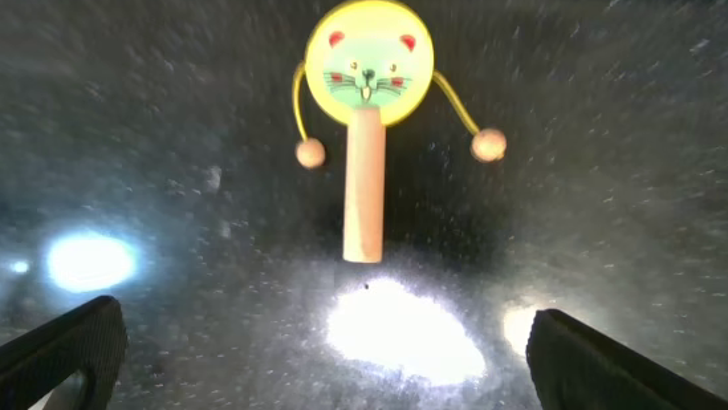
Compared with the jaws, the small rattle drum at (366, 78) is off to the right.
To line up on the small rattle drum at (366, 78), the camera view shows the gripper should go up.
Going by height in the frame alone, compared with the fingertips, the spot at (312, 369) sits lower.
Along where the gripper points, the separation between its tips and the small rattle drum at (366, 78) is 9.1 centimeters.
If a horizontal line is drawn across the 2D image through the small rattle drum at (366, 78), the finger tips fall below it.
